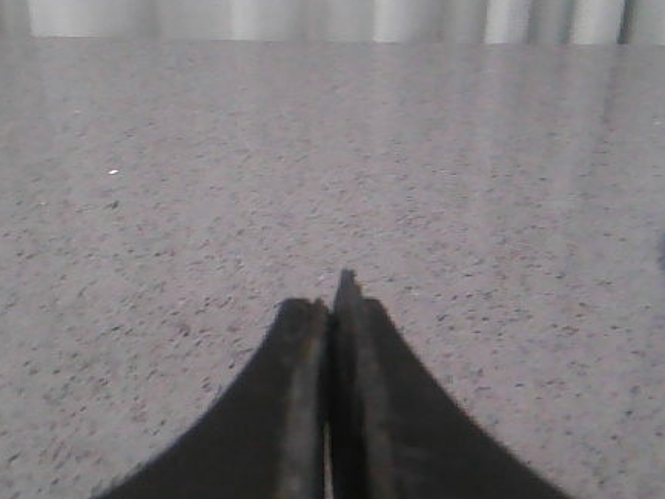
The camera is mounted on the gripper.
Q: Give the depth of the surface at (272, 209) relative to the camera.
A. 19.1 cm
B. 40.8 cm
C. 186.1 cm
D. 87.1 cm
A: B.
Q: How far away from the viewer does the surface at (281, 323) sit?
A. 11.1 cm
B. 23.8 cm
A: A.
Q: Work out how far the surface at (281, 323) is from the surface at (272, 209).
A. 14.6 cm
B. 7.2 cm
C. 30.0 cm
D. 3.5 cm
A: C.
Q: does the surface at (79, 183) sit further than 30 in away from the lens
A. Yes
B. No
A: B.
